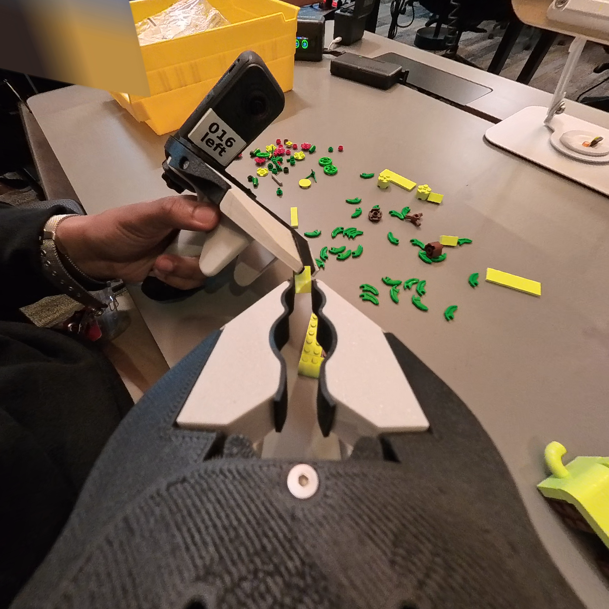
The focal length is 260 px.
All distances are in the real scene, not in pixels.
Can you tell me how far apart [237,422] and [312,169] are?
1.201 feet

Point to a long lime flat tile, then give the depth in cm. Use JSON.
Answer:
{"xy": [513, 281], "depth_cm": 25.3}

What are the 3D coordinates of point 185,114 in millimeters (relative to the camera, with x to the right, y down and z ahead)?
(-187, -298, 400)

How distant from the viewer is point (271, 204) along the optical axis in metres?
0.32

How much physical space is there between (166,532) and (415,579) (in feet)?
0.13

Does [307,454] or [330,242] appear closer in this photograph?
[307,454]

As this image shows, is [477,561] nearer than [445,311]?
Yes

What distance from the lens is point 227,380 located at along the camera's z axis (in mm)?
75

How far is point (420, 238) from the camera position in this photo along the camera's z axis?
28.8cm

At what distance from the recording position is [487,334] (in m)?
0.23

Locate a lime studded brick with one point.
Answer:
(311, 349)

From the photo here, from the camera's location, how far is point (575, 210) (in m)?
0.31

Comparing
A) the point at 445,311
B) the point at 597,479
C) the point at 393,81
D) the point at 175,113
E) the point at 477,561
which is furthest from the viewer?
the point at 393,81

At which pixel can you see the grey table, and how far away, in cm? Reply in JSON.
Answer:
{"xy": [494, 346], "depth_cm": 22.2}

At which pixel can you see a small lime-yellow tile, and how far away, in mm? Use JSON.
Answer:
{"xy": [303, 280], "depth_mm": 154}

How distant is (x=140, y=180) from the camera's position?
13.64 inches

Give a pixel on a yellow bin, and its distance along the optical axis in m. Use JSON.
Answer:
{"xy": [211, 66], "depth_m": 0.374}

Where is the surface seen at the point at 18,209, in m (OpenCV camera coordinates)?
(-0.230, -0.077, 0.205)

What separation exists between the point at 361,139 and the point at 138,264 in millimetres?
364

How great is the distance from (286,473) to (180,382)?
41mm

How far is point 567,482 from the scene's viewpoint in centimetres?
15.6

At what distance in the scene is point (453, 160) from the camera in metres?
0.36
